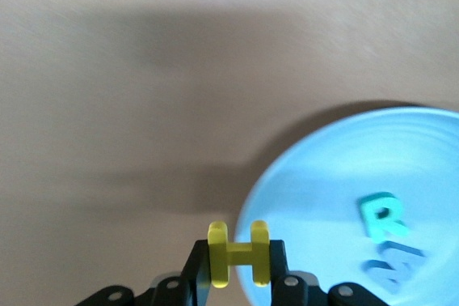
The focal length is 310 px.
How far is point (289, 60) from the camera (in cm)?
18.5
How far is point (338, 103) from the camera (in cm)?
19.2
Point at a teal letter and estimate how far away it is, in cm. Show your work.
Location: (381, 209)
Opposite edges: (364, 222), (402, 211)
Apparent size = sqrt((402 - 364)^2 + (222 - 211)^2) = 40 px
Real size: about 2.5 cm
Distance = focal length * real size / apparent size = 310 * 2.5 / 40 = 19.4 cm
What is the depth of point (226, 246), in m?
0.147
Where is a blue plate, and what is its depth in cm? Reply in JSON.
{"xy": [437, 168], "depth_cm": 20.0}
